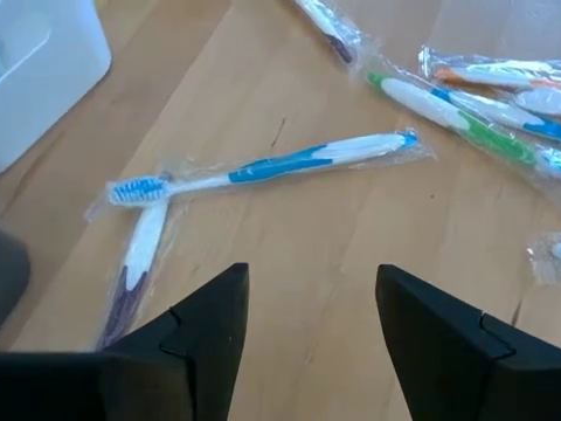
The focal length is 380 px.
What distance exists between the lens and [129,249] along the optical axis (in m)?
0.199

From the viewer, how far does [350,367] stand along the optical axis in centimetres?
19.3

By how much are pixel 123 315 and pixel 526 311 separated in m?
0.216

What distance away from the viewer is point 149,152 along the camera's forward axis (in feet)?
0.755

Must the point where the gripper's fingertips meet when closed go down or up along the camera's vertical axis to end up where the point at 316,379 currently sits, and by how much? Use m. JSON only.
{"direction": "down", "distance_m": 0.065}

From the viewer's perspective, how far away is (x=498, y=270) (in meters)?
0.215

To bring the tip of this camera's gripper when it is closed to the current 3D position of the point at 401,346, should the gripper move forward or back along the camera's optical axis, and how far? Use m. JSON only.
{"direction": "back", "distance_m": 0.021}

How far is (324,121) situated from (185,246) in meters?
0.117

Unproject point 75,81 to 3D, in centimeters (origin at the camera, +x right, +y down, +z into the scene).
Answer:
(-12.5, -7.8, 22.8)

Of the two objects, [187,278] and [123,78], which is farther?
[123,78]

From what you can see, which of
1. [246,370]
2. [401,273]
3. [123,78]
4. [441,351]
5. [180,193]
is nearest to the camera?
[441,351]

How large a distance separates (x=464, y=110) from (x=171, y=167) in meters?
0.189

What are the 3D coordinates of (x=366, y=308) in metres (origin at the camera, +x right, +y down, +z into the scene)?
(0.046, 0.053, 0.204)

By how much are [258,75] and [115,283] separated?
15.8 centimetres

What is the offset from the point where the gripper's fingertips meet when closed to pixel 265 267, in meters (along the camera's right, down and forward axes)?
(-0.017, 0.011, 0.100)

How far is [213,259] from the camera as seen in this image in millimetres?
209

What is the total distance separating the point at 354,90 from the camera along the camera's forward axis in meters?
0.253

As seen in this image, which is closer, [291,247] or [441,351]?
[441,351]

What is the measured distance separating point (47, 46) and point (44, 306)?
5.39 inches

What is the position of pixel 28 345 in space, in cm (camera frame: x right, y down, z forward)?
(-12.9, 6.9, 18.9)

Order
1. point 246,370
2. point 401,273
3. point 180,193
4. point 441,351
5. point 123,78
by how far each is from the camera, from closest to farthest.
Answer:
point 441,351
point 401,273
point 246,370
point 180,193
point 123,78

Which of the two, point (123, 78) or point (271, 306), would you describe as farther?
point (123, 78)

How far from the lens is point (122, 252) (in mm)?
208

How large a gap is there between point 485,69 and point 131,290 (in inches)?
10.45

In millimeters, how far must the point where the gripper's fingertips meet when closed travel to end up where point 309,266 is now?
102

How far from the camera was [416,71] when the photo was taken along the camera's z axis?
260 mm

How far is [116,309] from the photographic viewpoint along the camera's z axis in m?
0.190
